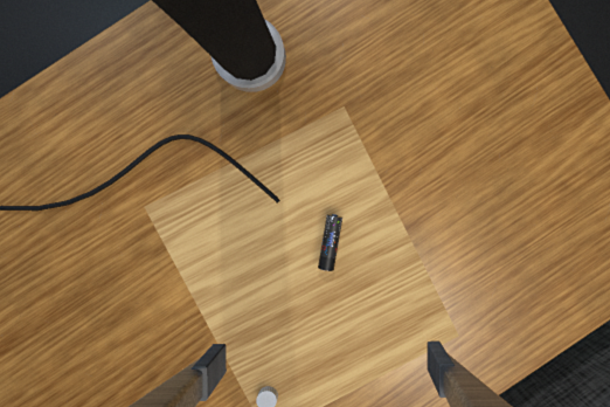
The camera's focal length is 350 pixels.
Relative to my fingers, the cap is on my left.
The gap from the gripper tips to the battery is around 285 mm.
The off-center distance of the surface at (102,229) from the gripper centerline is 307 mm to the left.
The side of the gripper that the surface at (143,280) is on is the left.
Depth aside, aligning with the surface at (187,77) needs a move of 196 mm to the left and 224 mm up.
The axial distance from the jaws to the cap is 294 mm.
